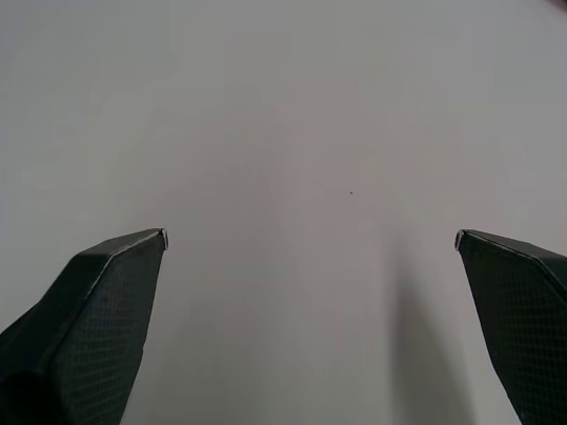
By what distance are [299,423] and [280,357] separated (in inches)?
0.64

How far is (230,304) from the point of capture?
0.112 metres

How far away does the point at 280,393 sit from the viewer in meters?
0.100

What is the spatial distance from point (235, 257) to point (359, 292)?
0.037m

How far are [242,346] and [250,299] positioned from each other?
0.045 ft

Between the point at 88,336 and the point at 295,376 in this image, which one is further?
the point at 295,376

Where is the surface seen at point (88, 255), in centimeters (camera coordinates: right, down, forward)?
(-3.4, 0.7, 7.2)

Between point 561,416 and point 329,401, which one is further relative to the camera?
point 329,401

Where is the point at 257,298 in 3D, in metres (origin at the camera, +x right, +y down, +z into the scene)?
(-0.007, 0.024, 0.115)

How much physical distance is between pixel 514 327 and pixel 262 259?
69 mm

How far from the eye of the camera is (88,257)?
0.072m

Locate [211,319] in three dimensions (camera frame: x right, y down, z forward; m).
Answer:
(-0.019, 0.028, 0.108)

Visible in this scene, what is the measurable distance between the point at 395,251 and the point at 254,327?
49 millimetres

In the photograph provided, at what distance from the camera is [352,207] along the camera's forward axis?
138 mm

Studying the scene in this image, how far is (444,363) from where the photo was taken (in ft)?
0.351

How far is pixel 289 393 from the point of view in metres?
0.100

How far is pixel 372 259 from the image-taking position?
0.413ft

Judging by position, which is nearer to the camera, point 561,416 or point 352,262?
point 561,416

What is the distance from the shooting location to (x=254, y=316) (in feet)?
0.365

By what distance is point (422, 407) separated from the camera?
0.101 meters
